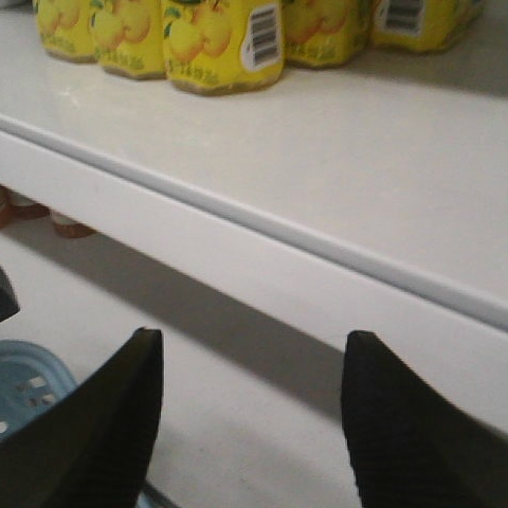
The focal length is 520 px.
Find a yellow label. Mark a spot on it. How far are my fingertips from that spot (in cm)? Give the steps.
Where the fingertips would meet: at (255, 367), depth ~ 12.0 cm
Yellow label: at (224, 47), depth ~ 27.6 cm
Ahead = object depth - fingertip depth = 27.6 - 12.0 = 15.6 cm
Right of the fingertips ~ -1.6 cm
Down from the fingertips ~ -13.0 cm
Distance = sqrt(ahead**2 + right**2 + down**2) = sqrt(15.6**2 + (-1.6)**2 + (-13.0)**2) = 20.4 cm
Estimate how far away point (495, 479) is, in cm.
6.5
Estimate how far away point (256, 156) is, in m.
0.236
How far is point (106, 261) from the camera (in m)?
0.679
